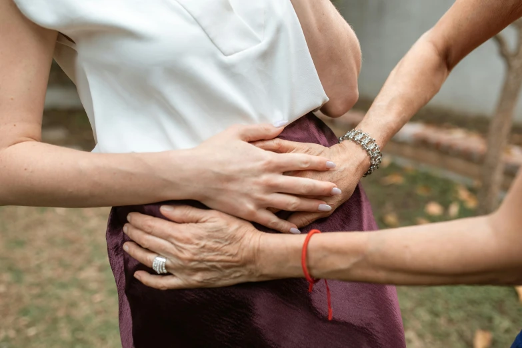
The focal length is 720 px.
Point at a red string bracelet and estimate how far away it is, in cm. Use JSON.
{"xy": [308, 273], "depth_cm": 82.0}
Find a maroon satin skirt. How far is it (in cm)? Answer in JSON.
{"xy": [259, 299], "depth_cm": 87.2}
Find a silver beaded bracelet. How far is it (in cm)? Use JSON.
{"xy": [366, 146], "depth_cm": 97.3}
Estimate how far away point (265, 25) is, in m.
0.87
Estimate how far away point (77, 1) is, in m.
0.82
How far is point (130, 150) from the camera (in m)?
0.88
